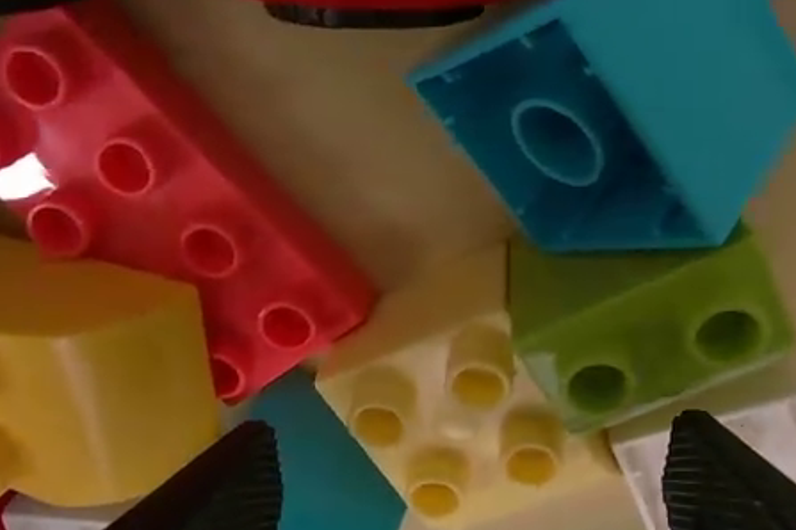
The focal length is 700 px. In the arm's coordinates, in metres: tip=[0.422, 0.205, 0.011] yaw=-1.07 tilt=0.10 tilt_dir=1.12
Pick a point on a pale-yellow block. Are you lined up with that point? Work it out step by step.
Pale-yellow block: pixel (399, 424)
Going straight down, the gripper lands at: (477, 420)
Offset right in the image ~ -0.012 m
Offset up in the image ~ 0.000 m
Image right, in the arm's axes = (cos(yaw), sin(yaw)) = (cos(-1.07), sin(-1.07)) = (0.480, -0.877)
Image up, in the arm's axes = (-sin(yaw), cos(yaw)) = (0.877, 0.480)
Move = offset right * image right + offset up * image up = -0.012 * (0.480, -0.877) + 0.000 * (0.877, 0.480) = (-0.006, 0.011) m
Goal = tip + move = (0.422, 0.205) + (-0.006, 0.011) = (0.416, 0.216) m
Distance to move = sqrt((-0.006)**2 + 0.011**2) = 0.013 m
Lined up (within 0.02 m)? 0.013 < 0.02, so yes
